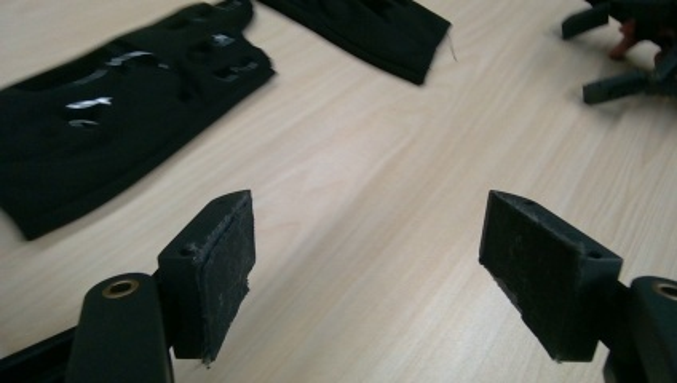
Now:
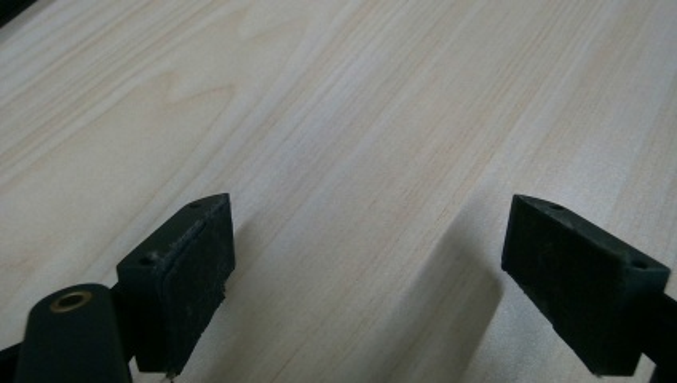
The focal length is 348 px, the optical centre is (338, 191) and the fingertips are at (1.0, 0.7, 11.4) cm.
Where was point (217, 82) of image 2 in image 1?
[290, 219]
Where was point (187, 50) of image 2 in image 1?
[272, 195]
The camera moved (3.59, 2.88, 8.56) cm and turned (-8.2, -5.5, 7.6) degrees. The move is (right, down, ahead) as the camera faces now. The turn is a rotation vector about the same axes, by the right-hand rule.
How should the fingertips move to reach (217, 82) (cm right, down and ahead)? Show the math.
Match in image 1: (290, 219)
Lens distortion: small
With the camera's turn undone = (290, 219) rotated by (8.2, 5.5, -7.6) degrees = (325, 173)
Shift in x = 325 - 217 = 108 px
Pixels from centre = 325 - 338 = -13 px
Depth = (focal length * move right - pixels from centre * move ahead) / shift = (348 * 3.59 - (-13) * 8.56) / 108 = (1249.32 - (-111.28)) / 108 = 1360.6 / 108 = 12.6 cm
Right of the camera = (x - centre x) * depth / focal length = (217 - 338) * 12.6 / 348 = -4.4 cm
Down from the camera = (y - centre y) * depth / focal length = (82 - 191) * 12.6 / 348 = -3.9 cm
From the fingertips = (right, down, depth) - fingertips = (-4.4, -3.9, 12.6) - (1.0, 0.7, 11.4) = (-5.4, -4.6, 1.2) cm
Between the fingers? no
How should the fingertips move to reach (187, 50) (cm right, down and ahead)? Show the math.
Match in image 1: (272, 195)
Lens distortion: small
With the camera's turn undone = (272, 195) rotated by (8.2, 5.5, -7.6) degrees = (304, 152)
Shift in x = 304 - 187 = 117 px
Pixels from centre = 304 - 338 = -34 px
Depth = (focal length * move right - pixels from centre * move ahead) / shift = (348 * 3.59 - (-34) * 8.56) / 117 = (1249.32 - (-291.04)) / 117 = 1540.36 / 117 = 13.2 cm
Right of the camera = (x - centre x) * depth / focal length = (187 - 338) * 13.2 / 348 = -5.7 cm
Down from the camera = (y - centre y) * depth / focal length = (50 - 191) * 13.2 / 348 = -5.3 cm
From the fingertips = (right, down, depth) - fingertips = (-5.7, -5.3, 13.2) - (1.0, 0.7, 11.4) = (-6.7, -6.0, 1.8) cm
Between the fingers? no
